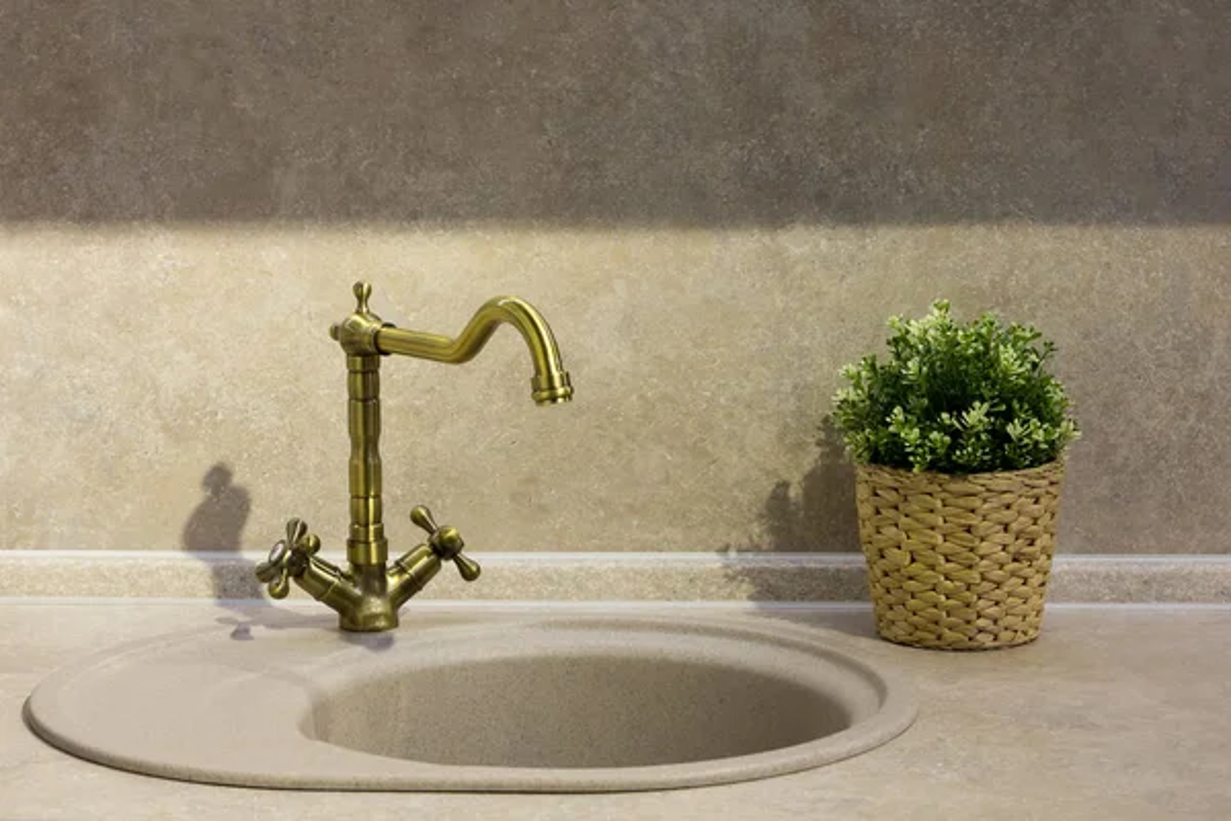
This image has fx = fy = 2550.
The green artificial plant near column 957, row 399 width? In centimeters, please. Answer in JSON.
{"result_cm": 16.9}
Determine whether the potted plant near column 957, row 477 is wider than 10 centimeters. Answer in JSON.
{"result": true}
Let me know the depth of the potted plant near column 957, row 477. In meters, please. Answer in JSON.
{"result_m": 1.823}
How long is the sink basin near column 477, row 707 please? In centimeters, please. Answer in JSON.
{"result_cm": 64.9}
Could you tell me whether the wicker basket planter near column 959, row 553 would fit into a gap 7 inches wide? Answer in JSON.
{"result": true}
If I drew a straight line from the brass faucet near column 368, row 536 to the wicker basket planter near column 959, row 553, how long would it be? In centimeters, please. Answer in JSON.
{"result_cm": 44.3}
